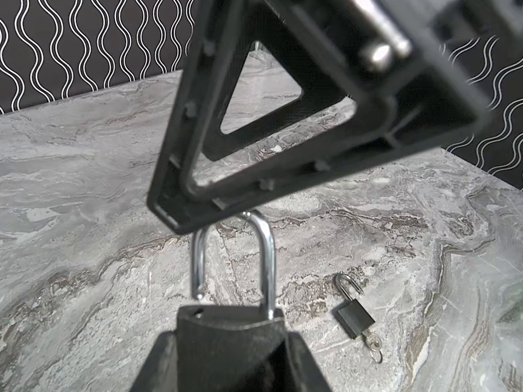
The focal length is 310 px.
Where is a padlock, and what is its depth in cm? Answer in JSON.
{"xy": [230, 338], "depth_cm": 8.6}
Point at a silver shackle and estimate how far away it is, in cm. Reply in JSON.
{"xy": [267, 269], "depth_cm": 9.7}
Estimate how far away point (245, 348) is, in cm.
8.5
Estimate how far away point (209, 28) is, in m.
0.067
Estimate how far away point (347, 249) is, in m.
0.399
